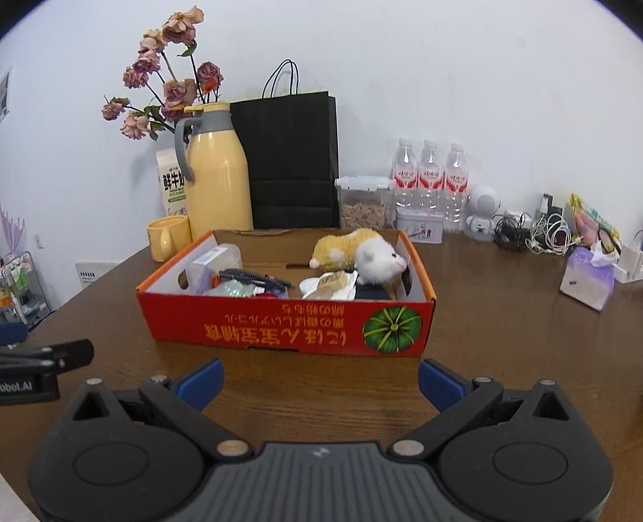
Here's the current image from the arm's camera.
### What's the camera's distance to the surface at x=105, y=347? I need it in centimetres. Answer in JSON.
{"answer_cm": 31.4}

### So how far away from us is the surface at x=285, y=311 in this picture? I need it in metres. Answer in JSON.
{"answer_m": 0.284}

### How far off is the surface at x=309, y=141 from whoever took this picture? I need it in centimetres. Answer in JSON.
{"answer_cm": 58.3}

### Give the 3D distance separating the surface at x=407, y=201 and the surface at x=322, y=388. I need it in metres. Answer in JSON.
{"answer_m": 0.532}

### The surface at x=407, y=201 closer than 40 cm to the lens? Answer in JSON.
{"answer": false}

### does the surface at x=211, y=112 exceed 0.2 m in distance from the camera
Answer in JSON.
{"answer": true}

